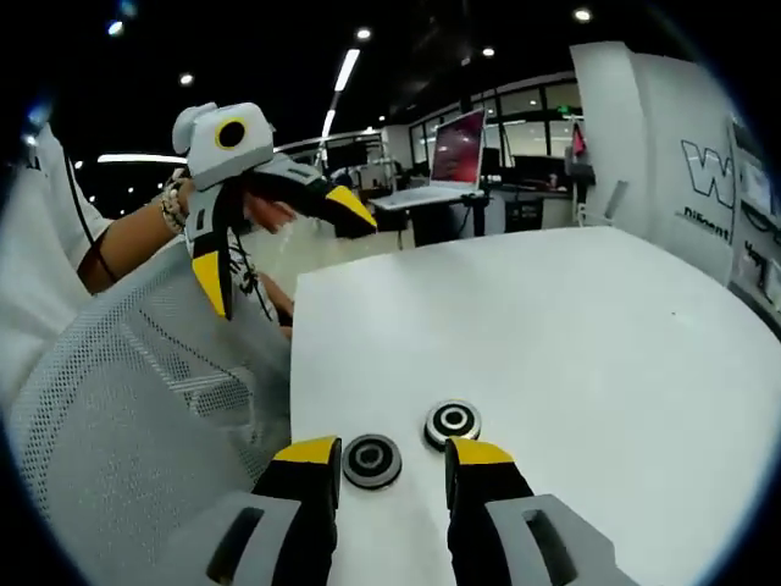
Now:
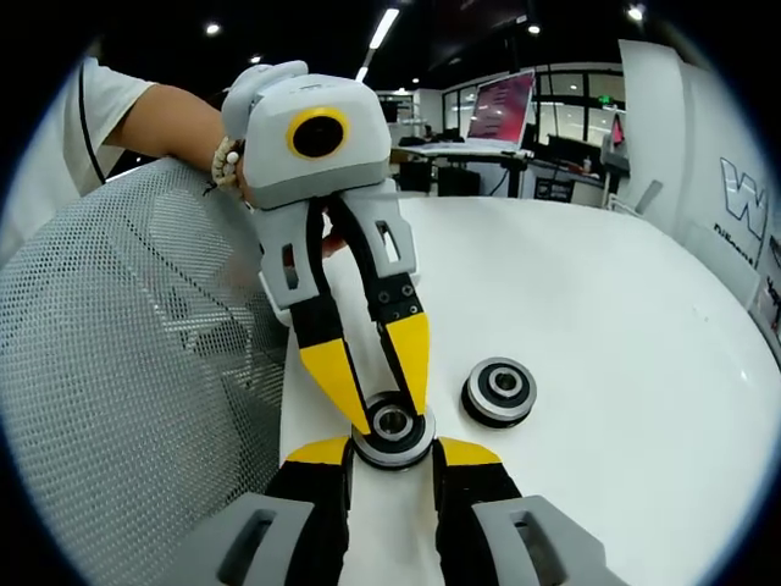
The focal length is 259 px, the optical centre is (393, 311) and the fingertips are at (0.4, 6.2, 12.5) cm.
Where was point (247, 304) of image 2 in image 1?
[244, 364]
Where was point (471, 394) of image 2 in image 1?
[429, 431]
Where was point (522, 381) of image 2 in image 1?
[468, 416]
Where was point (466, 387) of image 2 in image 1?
[426, 425]
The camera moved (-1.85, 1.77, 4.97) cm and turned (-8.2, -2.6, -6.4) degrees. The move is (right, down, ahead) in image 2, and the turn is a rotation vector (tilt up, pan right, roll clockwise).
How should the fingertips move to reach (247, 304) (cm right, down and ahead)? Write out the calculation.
Same point in image 1: (244, 364)
Lens distortion: too large to triangulate
Depth ~ 20.0 cm
Right of the camera ~ -12.8 cm
Down from the camera ~ -0.6 cm
Offset = (right, down, depth) - fingertips = (-12.8, -0.6, 20.0) - (0.4, 6.2, 12.5) = (-13.2, -6.8, 7.5) cm
Between the fingers? no
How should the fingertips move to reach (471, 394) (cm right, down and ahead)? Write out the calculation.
Same point in image 1: (429, 431)
Lens distortion: too large to triangulate
Depth ~ 13.1 cm
Right of the camera ~ 4.2 cm
Down from the camera ~ 4.5 cm
Offset = (right, down, depth) - fingertips = (4.2, 4.5, 13.1) - (0.4, 6.2, 12.5) = (3.8, -1.7, 0.6) cm
Between the fingers? maybe
